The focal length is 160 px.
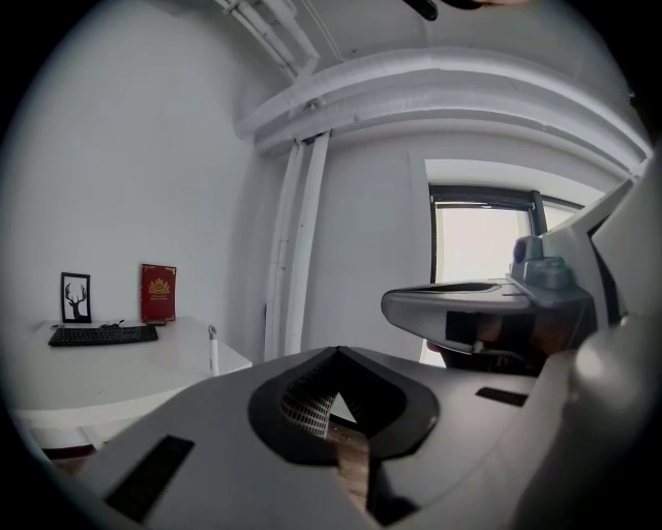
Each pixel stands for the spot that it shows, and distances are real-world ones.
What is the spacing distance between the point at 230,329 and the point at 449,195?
1.80 m

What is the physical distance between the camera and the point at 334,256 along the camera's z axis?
94.3 centimetres

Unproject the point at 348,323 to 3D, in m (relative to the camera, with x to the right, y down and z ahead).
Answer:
(0.089, 0.327, 0.869)

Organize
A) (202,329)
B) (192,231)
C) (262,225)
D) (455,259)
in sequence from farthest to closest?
(262,225) → (455,259) → (192,231) → (202,329)

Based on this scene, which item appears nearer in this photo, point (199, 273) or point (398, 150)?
point (199, 273)

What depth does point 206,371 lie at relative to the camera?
0.32 meters

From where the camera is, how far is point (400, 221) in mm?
791

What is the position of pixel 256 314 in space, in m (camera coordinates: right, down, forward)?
(-0.589, 0.364, 1.102)

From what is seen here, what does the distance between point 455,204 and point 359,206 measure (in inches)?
28.34

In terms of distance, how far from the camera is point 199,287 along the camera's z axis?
72.8 centimetres

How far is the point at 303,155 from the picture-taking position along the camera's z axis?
2.992ft

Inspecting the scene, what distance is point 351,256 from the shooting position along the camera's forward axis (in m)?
0.90

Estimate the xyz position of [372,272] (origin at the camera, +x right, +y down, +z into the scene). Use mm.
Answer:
(219, 32, 835)

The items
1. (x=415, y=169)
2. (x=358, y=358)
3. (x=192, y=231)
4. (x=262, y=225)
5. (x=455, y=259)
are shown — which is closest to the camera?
(x=358, y=358)

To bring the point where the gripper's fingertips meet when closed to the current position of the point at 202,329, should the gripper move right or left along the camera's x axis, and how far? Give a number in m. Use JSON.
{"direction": "left", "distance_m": 0.610}

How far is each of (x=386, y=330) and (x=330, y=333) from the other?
0.34 metres

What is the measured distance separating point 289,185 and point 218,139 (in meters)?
0.58

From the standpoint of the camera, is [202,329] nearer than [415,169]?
Yes

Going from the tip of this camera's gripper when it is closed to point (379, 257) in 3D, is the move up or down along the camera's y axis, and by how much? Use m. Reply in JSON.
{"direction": "up", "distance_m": 0.106}

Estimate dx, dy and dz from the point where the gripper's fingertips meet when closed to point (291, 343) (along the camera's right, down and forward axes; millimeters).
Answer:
(-227, 350, 652)

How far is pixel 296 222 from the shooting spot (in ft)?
2.82

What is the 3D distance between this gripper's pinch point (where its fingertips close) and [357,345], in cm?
83.4

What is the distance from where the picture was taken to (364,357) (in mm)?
91

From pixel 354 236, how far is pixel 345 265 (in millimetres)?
177

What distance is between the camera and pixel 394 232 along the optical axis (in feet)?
2.63

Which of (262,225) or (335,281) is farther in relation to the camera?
(262,225)

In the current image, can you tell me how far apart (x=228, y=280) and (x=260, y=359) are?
72.7 cm
